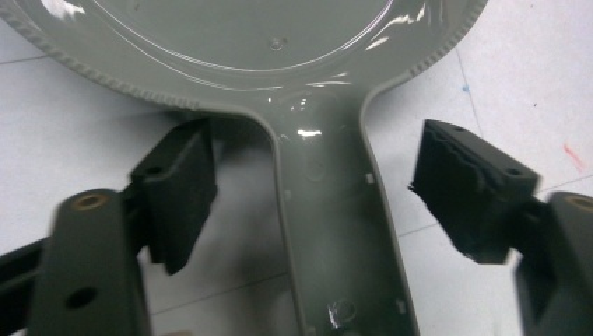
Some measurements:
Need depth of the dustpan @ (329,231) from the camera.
Around 8.9 centimeters.
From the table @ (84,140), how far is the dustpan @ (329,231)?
Around 8.5 centimeters.
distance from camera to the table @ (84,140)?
Around 10.0 centimeters.
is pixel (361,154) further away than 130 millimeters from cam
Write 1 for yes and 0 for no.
0
